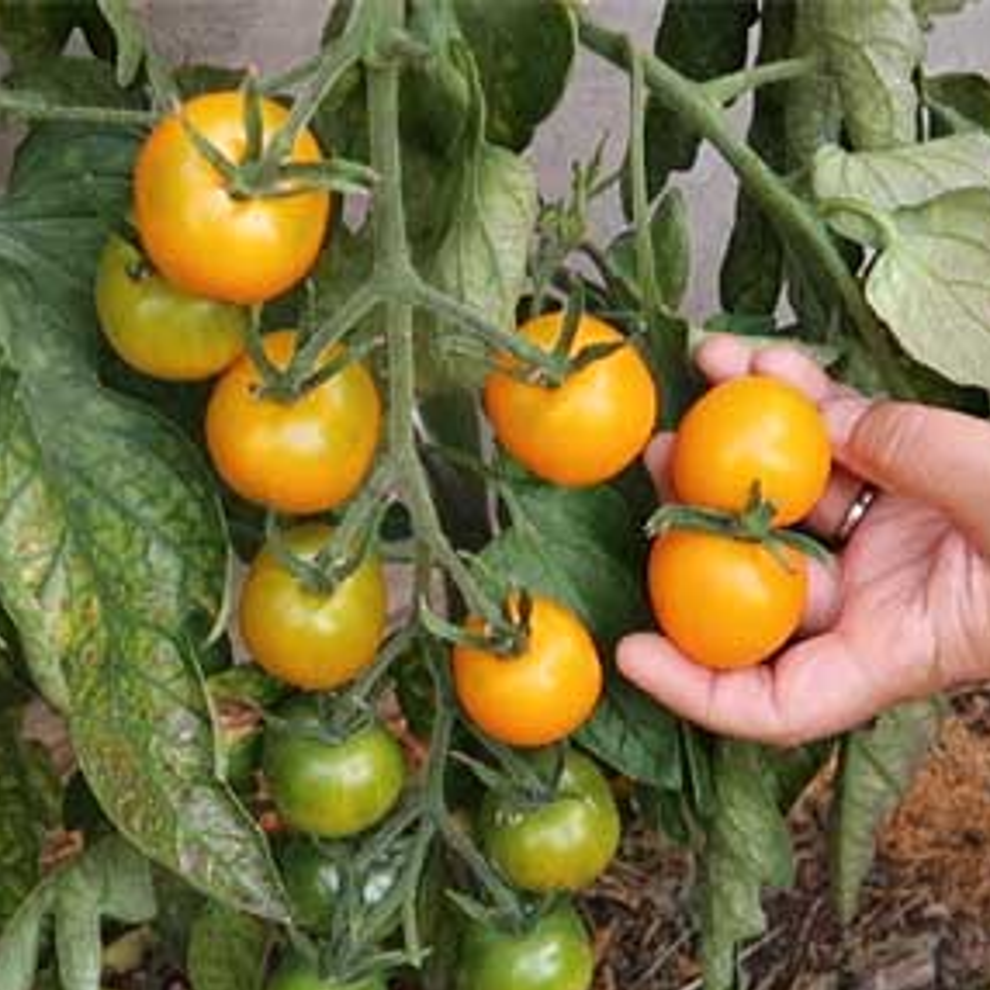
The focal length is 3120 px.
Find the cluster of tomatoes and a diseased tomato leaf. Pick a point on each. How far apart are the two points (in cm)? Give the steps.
Cluster of tomatoes: at (347, 610), depth ≈ 78.2 cm
Diseased tomato leaf: at (105, 534), depth ≈ 77.3 cm
Difference across the image ≈ 6.3 cm
Depth difference = 78.2 − 77.3 = 0.9 cm
Total distance = √(difference across the image² + depth difference²) = √(6.3² + 0.9²) = 6.4 cm
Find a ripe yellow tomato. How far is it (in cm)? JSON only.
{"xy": [226, 219], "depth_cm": 71.3}
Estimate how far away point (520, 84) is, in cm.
79.6
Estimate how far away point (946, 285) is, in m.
0.81
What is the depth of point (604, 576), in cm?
84.7
